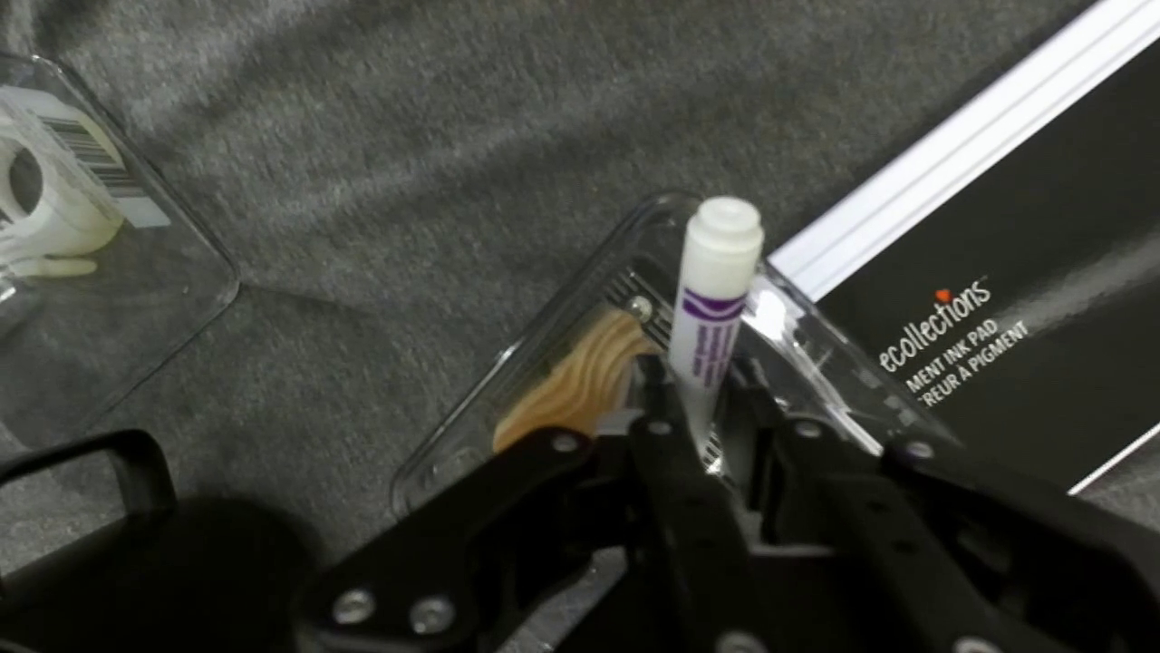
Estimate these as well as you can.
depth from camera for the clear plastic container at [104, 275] 21.9 cm.
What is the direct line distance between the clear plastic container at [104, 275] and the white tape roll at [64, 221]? 2.4 cm.
